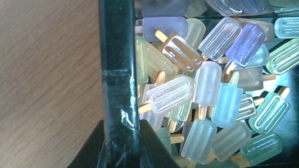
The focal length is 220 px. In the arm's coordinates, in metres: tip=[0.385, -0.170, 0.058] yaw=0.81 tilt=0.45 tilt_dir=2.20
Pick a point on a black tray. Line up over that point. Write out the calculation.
Black tray: pixel (113, 19)
Spot straight below the gripper: (124, 133)
Offset right in the picture ≈ -0.005 m
Offset up in the picture ≈ 0.043 m
Picture right, in the arm's axes = (cos(yaw), sin(yaw)) = (cos(0.81), sin(0.81)) = (0.689, 0.724)
Picture up, in the arm's axes = (-sin(yaw), cos(yaw)) = (-0.724, 0.689)
Move = offset right × picture right + offset up × picture up = -0.005 × (0.689, 0.724) + 0.043 × (-0.724, 0.689) = (-0.035, 0.026) m
Goal = tip + move = (0.385, -0.170) + (-0.035, 0.026) = (0.350, -0.144) m
Distance to move = √((-0.035)² + 0.026²) = 0.044 m
Lined up already (within 0.02 m)? 0.044 ≥ 0.02, so no
